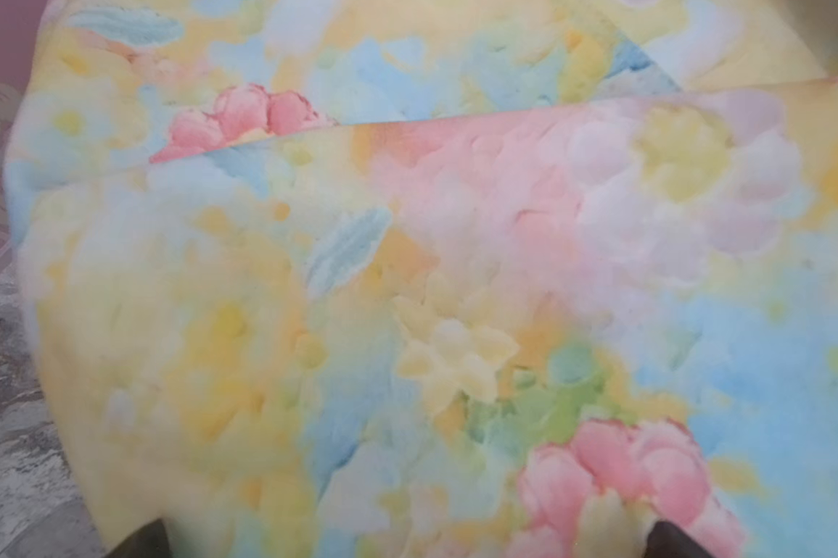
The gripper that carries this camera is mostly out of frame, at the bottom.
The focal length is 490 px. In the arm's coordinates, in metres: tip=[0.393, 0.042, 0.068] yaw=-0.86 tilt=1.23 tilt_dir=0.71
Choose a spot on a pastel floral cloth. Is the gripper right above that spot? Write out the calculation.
Pastel floral cloth: at (495, 265)
Going straight down, the gripper lands at: (402, 553)
Offset right in the image ≈ 0.021 m
Offset up in the image ≈ 0.046 m
Image right, in the arm's axes = (cos(yaw), sin(yaw)) = (cos(-0.86), sin(-0.86)) = (0.652, -0.758)
Image up, in the arm's axes = (-sin(yaw), cos(yaw)) = (0.758, 0.652)
Move = offset right · image right + offset up · image up = 0.021 · (0.652, -0.758) + 0.046 · (0.758, 0.652) = (0.049, 0.014) m
New position = tip + move = (0.393, 0.042) + (0.049, 0.014) = (0.442, 0.056) m
Distance to move = √(0.049² + 0.014²) = 0.051 m
Lined up (within 0.02 m)? 0.051 ≥ 0.02, so no
